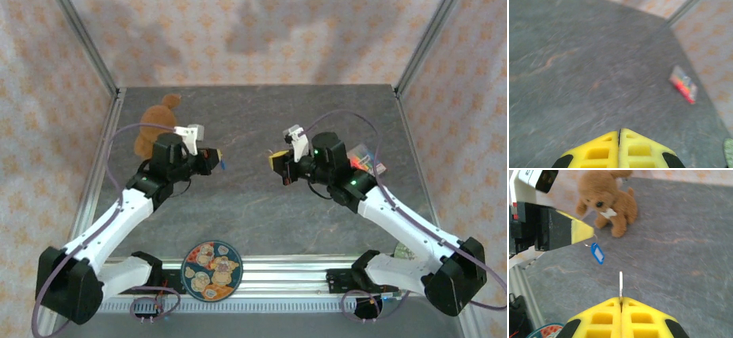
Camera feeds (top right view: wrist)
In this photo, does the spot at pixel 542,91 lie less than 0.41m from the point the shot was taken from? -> Yes.
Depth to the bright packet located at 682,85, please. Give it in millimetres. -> 532mm.
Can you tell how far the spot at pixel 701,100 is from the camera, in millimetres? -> 604mm.
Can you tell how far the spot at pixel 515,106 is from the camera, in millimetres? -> 235mm.
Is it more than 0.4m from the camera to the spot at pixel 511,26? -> No.
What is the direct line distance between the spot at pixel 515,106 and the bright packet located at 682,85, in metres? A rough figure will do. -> 0.51m.
